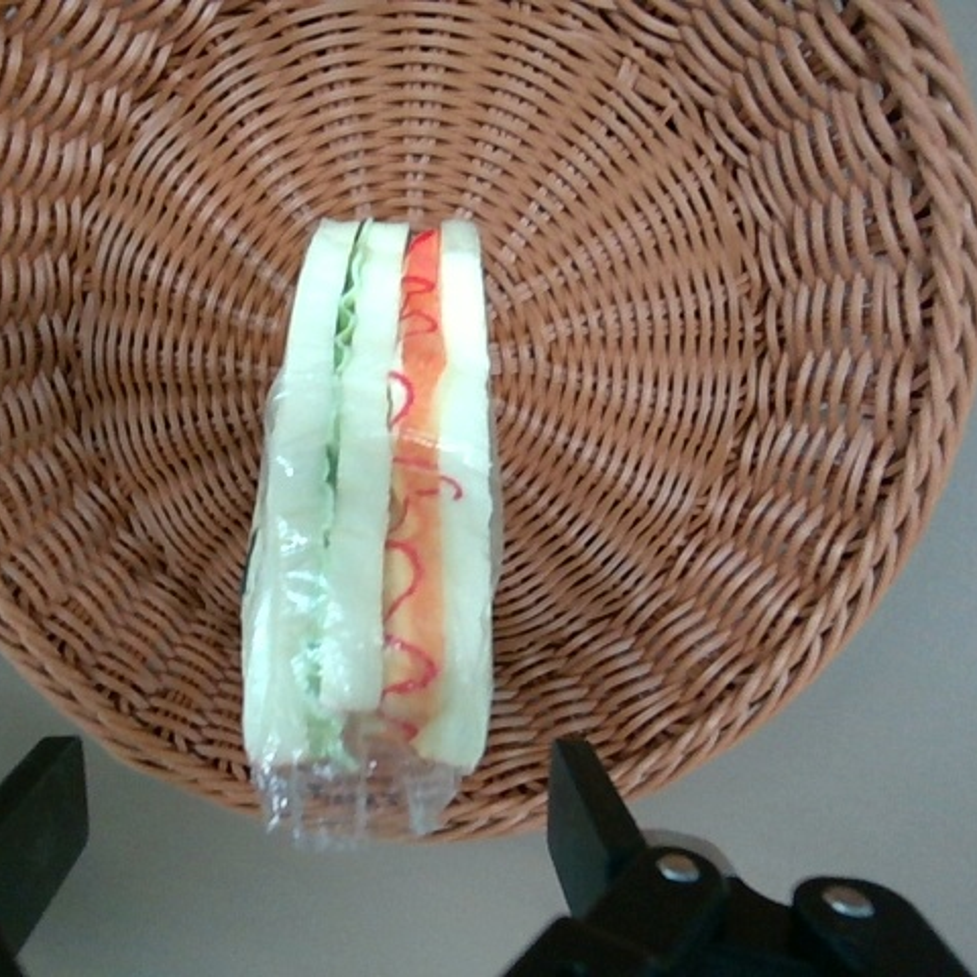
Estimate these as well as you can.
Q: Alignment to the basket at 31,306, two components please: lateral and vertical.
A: 9.4 cm left; 9.7 cm up
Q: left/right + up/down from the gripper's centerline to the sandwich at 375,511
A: 1.1 cm right; 4.8 cm up
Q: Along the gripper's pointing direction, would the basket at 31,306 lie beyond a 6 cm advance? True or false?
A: true
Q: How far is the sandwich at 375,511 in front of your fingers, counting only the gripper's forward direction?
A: about 1.6 cm
